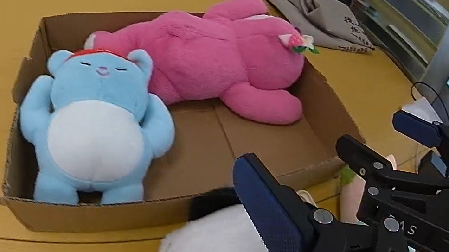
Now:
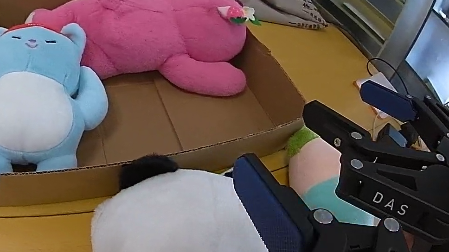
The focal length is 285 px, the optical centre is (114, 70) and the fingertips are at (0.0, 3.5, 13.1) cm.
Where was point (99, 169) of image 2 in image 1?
[172, 201]
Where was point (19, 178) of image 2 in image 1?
[92, 209]
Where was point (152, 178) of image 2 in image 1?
[221, 210]
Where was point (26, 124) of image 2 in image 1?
[98, 154]
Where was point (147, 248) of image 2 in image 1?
out of view
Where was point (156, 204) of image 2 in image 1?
[220, 233]
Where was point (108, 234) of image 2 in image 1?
out of view
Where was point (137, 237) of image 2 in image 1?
out of view
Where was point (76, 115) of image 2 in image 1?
[146, 144]
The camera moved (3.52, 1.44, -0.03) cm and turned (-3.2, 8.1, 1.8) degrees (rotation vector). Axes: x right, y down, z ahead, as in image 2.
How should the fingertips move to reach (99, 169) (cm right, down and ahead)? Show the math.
Match in image 1: (172, 201)
Lens distortion: too large to triangulate
Depth by eye ≈ 24.6 cm
Right of the camera ≈ -1.4 cm
Down from the camera ≈ 8.9 cm
From the fingertips = (right, down, depth) − fingertips = (-1.4, 8.9, 24.6) − (0.0, 3.5, 13.1) = (-1.4, 5.4, 11.5) cm
Between the fingers? no
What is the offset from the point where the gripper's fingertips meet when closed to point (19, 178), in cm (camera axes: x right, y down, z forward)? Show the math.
Match in image 1: (92, 209)
Lens distortion: too large to triangulate
Depth by eye ≈ 23.0 cm
Right of the camera ≈ -8.4 cm
Down from the camera ≈ 9.6 cm
From the fingertips = (right, down, depth) − fingertips = (-8.4, 9.6, 23.0) − (0.0, 3.5, 13.1) = (-8.4, 6.1, 9.9) cm
Between the fingers? no
